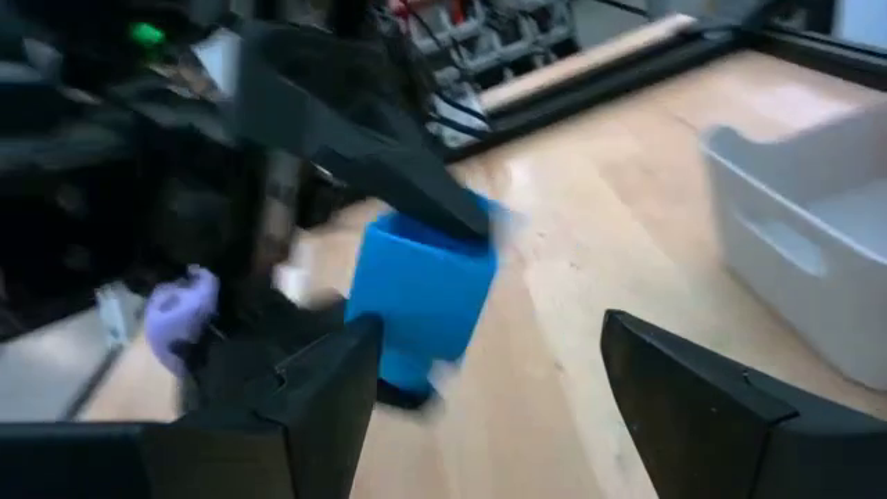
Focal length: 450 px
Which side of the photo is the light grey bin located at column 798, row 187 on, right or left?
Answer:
Right.
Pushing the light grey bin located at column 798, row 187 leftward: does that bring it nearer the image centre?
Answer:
Yes.
